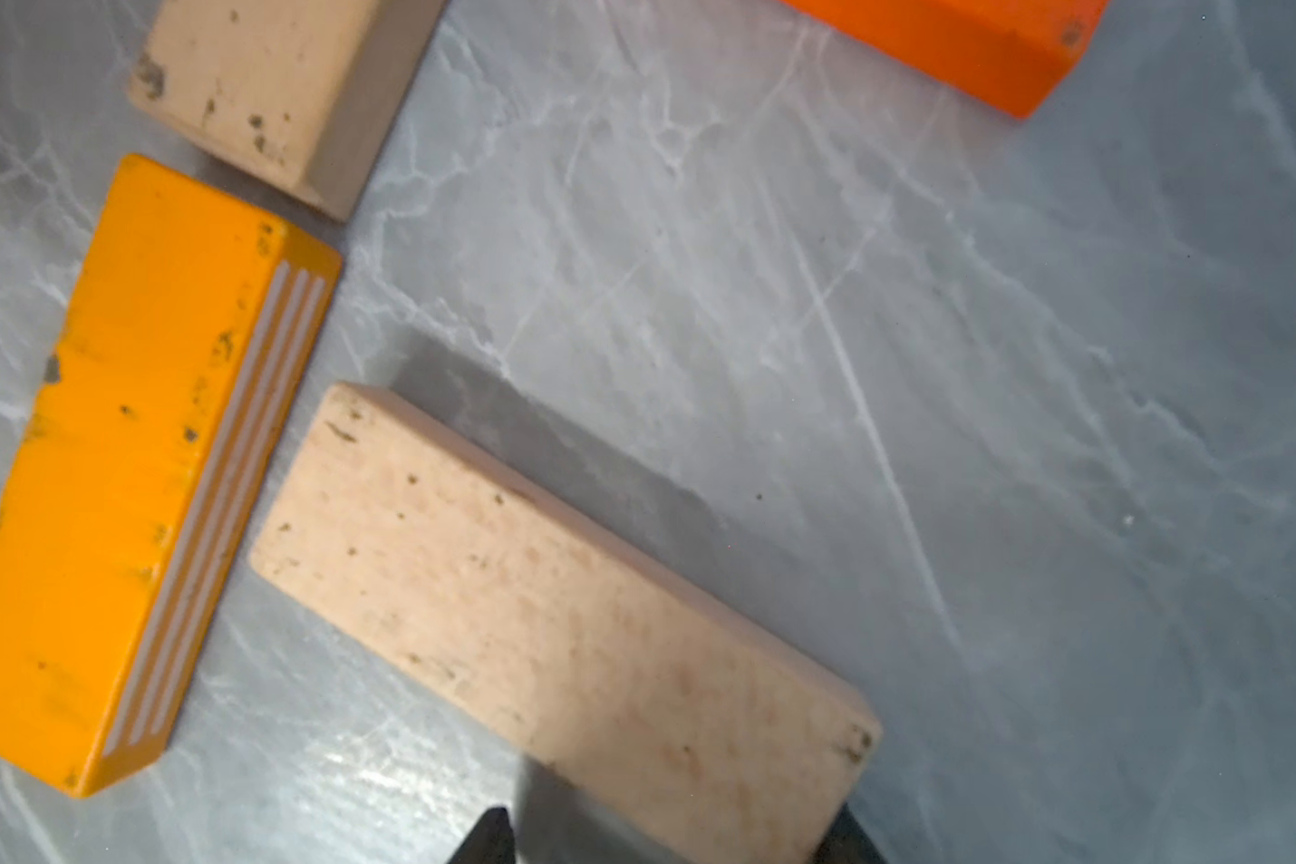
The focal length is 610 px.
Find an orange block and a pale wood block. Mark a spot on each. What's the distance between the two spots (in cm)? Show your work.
Orange block: at (117, 491), depth ≈ 9.0 cm
Pale wood block: at (560, 640), depth ≈ 8.5 cm
Difference in the image plane ≈ 6.9 cm
Depth difference = 9.0 - 8.5 = 0.5 cm
Total distance = √(difference in the image plane² + depth difference²) = √(6.9² + 0.5²) = 6.9 cm
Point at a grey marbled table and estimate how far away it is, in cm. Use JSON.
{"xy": [1132, 529], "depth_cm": 9.3}
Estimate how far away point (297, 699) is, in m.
0.104
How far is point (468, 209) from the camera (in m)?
0.099
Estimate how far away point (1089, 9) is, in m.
0.078
